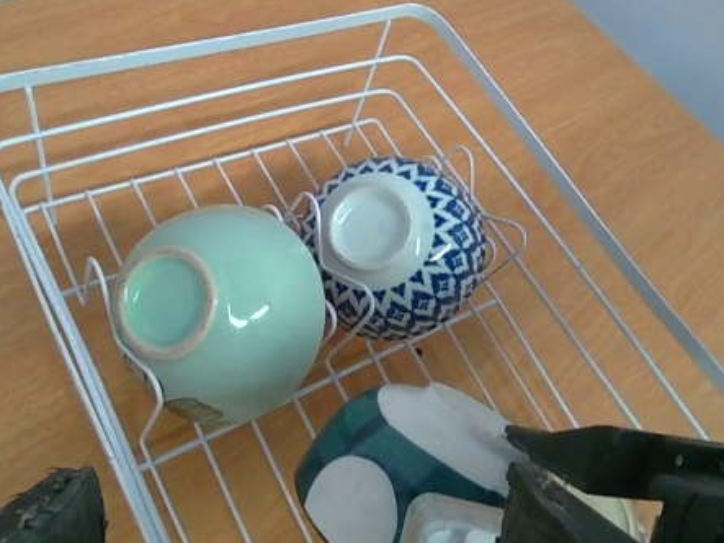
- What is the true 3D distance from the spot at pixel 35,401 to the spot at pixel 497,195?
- Approximately 0.383 m
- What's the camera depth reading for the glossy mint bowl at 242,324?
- Approximately 0.293 m
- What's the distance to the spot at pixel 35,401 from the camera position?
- Approximately 0.338 m
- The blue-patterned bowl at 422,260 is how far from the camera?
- Approximately 0.360 m
